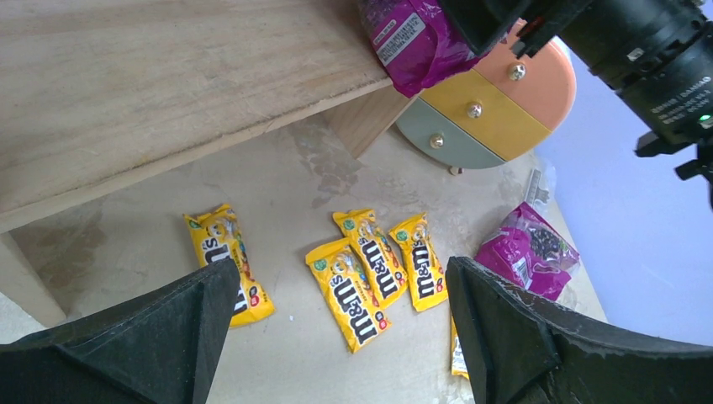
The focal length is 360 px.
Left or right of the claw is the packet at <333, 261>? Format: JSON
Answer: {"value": "left"}
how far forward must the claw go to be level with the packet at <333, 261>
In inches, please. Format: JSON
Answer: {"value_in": 6.1}
